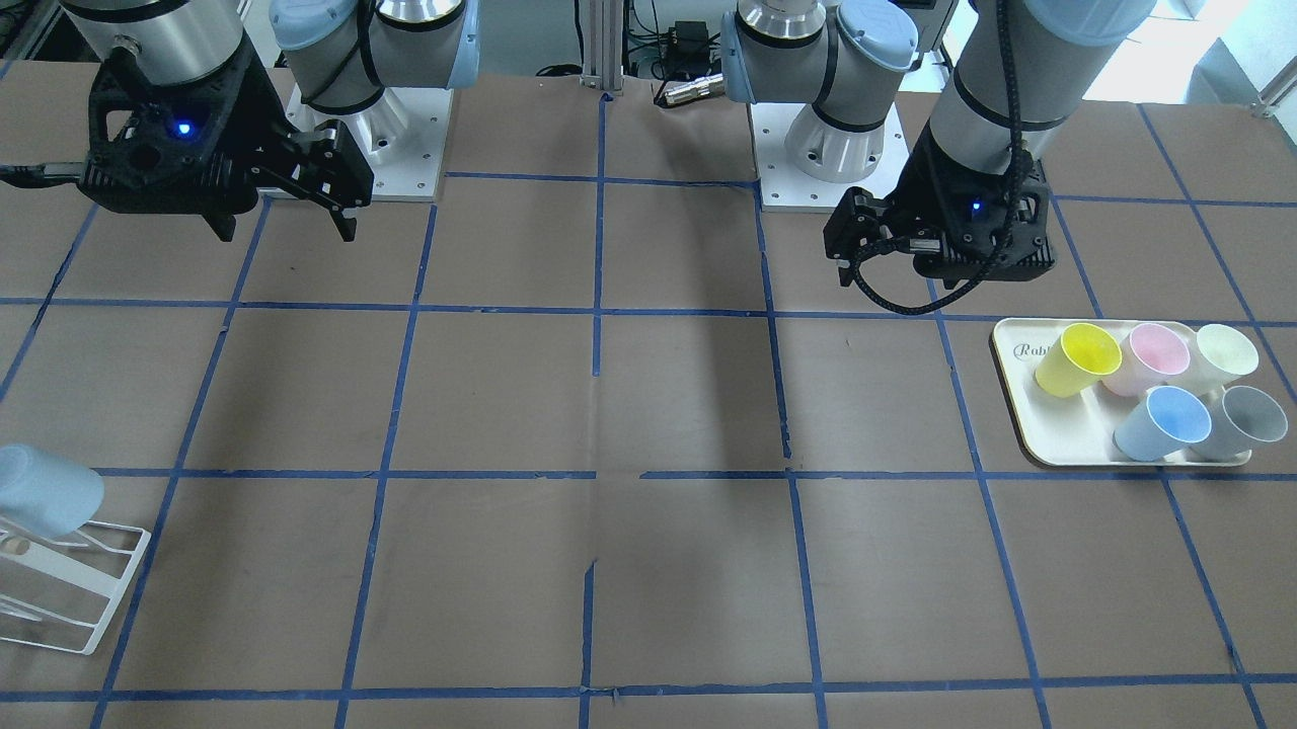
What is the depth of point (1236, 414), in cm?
87.9
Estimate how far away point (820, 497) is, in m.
0.854
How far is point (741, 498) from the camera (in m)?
0.845
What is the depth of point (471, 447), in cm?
86.2
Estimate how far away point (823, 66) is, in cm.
93.9
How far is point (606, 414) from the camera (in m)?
0.898
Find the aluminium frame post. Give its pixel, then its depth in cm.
(602, 54), 113.7 cm
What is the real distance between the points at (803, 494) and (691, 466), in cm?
13.9
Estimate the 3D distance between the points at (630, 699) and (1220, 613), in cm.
67.8
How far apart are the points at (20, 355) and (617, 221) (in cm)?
79.4
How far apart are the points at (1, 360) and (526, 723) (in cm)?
80.8
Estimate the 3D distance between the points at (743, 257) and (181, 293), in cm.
77.3
